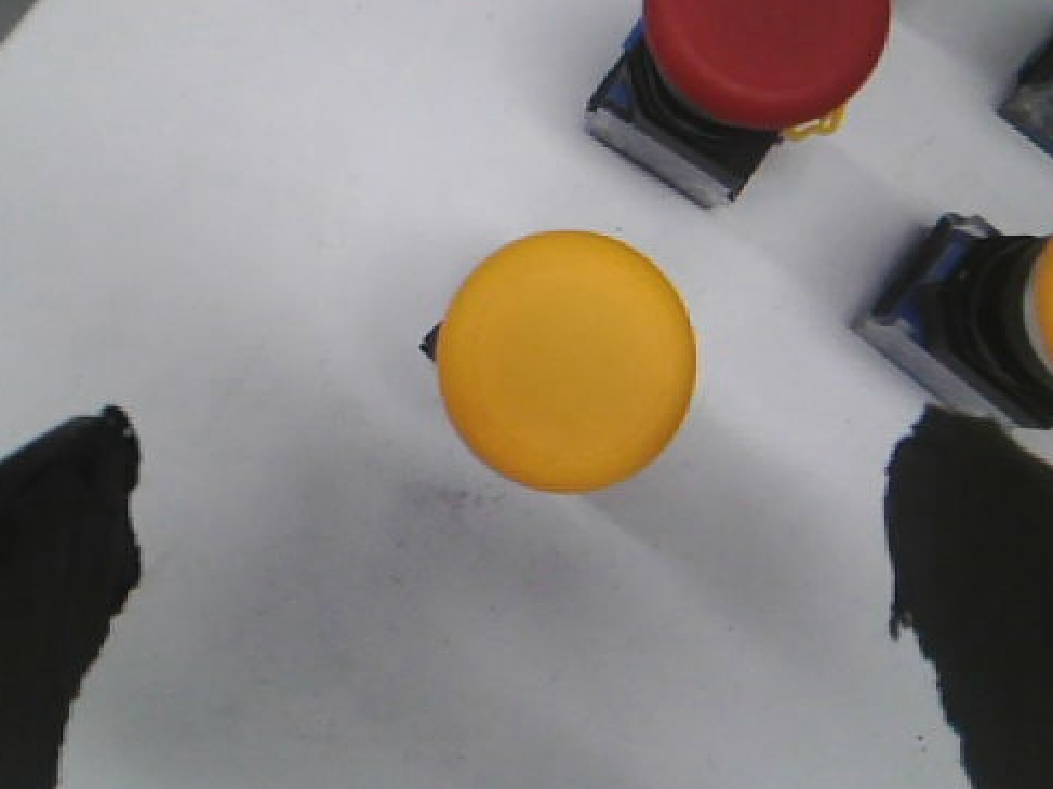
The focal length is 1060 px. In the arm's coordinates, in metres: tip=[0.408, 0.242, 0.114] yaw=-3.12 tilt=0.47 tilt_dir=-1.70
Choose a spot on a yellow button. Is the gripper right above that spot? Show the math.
Yellow button: pixel (569, 359)
Spot straight below the gripper: (464, 455)
Offset right in the picture: about 0.010 m
Offset up in the picture: about 0.021 m
Picture right, in the arm's axes = (cos(yaw), sin(yaw)) = (cos(-3.12), sin(-3.12)) = (-1.000, -0.022)
Picture up, in the arm's axes = (-sin(yaw), cos(yaw)) = (0.022, -1.000)
Move = offset right * picture right + offset up * picture up = 0.010 * (-1.000, -0.022) + 0.021 * (0.022, -1.000) = (-0.010, -0.021) m
New position = tip + move = (0.408, 0.242) + (-0.010, -0.021) = (0.398, 0.221) m
Length of the move = sqrt((-0.010)^2 + (-0.021)^2) = 0.023 m
Lined up (within 0.02 m)? 0.023 >= 0.02, so no
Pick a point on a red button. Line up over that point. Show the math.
Red button: pixel (766, 7)
Spot straight below the gripper: (464, 455)
Offset right in the picture: about 0.040 m
Offset up in the picture: about 0.075 m
Picture right, in the arm's axes = (cos(yaw), sin(yaw)) = (cos(-3.12), sin(-3.12)) = (-1.000, -0.022)
Picture up, in the arm's axes = (-sin(yaw), cos(yaw)) = (0.022, -1.000)
Move = offset right * picture right + offset up * picture up = 0.040 * (-1.000, -0.022) + 0.075 * (0.022, -1.000) = (-0.038, -0.076) m
New position = tip + move = (0.408, 0.242) + (-0.038, -0.076) = (0.370, 0.166) m
Length of the move = sqrt((-0.038)^2 + (-0.076)^2) = 0.085 m
Already lined up (within 0.02 m)? 0.085 >= 0.02, so no
